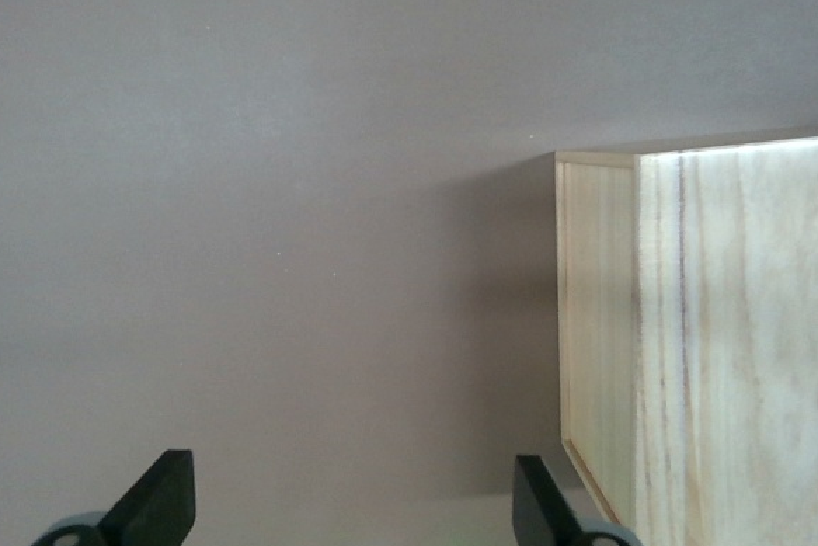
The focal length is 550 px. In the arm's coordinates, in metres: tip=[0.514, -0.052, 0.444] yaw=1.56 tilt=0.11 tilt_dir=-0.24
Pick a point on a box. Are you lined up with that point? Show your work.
Box: pixel (700, 361)
Where the gripper would land: (390, 256)
Error right in the picture ≈ 0.238 m
Error up in the picture ≈ -0.050 m
Picture right, in the arm's axes = (cos(yaw), sin(yaw)) = (cos(1.56), sin(1.56)) = (0.011, 1.000)
Picture up, in the arm's axes = (-sin(yaw), cos(yaw)) = (-1.000, 0.011)
Move = error right × picture right + error up × picture up = 0.238 × (0.011, 1.000) + (-0.050) × (-1.000, 0.011) = (0.053, 0.237) m
New position = tip + move = (0.514, -0.052) + (0.053, 0.237) = (0.567, 0.185) m
Length of the move = √(0.053² + 0.237²) = 0.243 m
Lined up (within 0.02 m)? 0.243 ≥ 0.02, so no
